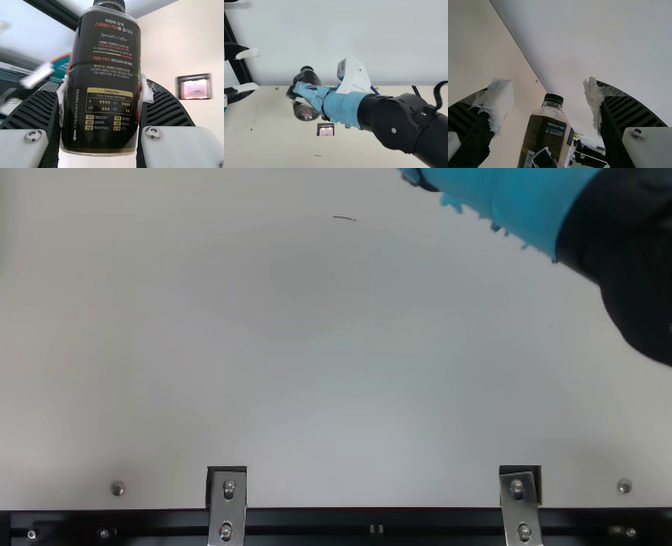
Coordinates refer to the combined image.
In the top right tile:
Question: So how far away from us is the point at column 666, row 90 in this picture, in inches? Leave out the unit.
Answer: 19.3

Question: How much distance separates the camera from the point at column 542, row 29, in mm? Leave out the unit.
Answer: 424

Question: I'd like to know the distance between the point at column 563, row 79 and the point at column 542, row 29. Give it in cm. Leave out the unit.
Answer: 28.9

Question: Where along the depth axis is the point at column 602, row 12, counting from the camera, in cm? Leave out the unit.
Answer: 32.3

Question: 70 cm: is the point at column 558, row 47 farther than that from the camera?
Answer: nope

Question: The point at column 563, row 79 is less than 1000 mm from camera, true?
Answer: yep

